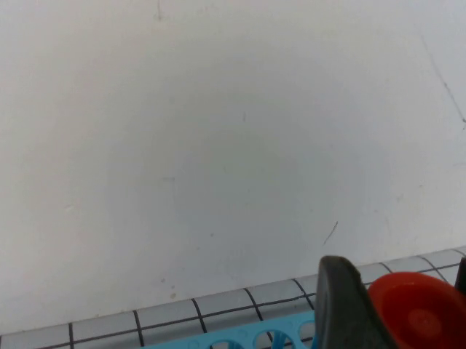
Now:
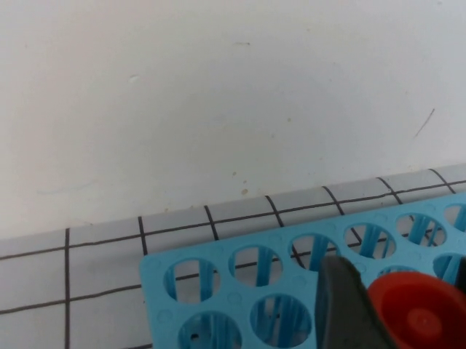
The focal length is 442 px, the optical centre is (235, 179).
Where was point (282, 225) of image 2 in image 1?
[204, 330]
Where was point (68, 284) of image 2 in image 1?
out of view
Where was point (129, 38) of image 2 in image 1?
[66, 175]
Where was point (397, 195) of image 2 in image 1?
[309, 297]
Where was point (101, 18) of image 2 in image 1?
[42, 161]
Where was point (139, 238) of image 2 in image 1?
[68, 346]
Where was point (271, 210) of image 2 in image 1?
[195, 314]
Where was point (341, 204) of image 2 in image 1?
[259, 307]
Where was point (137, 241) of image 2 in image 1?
out of view
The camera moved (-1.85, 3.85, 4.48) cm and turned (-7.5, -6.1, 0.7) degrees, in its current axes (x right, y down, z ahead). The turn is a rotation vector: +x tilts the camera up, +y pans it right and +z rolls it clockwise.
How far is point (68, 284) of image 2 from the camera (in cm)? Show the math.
In image 1: out of view, so can't triangulate
Depth ≈ 28.9 cm
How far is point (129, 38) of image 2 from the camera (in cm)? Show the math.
In image 1: (66, 175)
Lens distortion: small
With the camera's turn undone = (66, 175) rotated by (7.5, 6.1, -0.7) degrees = (116, 120)
Parallax in y = 120 - 38 = 82 px
Pixels from centre = 120 - 179 = -59 px
Depth = (focal length × move down - pixels from centre × move ahead) / parallax = (442 × 3.85 - (-59) × 4.48) / 82 = (1701.7 - (-264.32)) / 82 = 1966.02 / 82 = 24.0 cm
